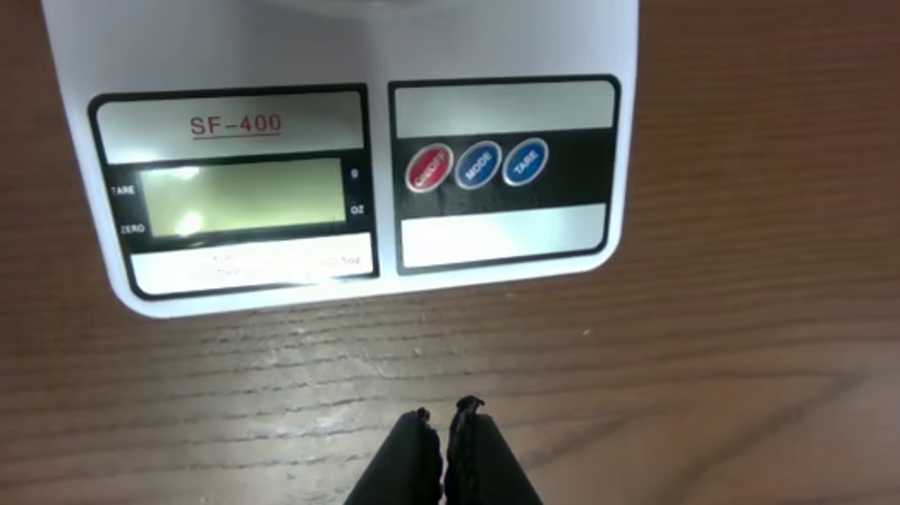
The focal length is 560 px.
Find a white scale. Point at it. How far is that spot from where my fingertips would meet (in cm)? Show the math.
Where the fingertips would meet: at (444, 449), depth ≈ 9.5 cm
White scale: at (339, 19), depth ≈ 14.1 cm
Ahead = object depth − fingertip depth = 14.1 − 9.5 = 4.6 cm
Right of the fingertips ≈ -2.7 cm
Down from the fingertips ≈ -9.2 cm
Distance = √(ahead² + right² + down²) = √(4.6² + (-2.7)² + (-9.2)²) = 10.6 cm
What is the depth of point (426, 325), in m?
0.189
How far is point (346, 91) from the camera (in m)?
0.146
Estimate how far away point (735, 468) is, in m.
0.235
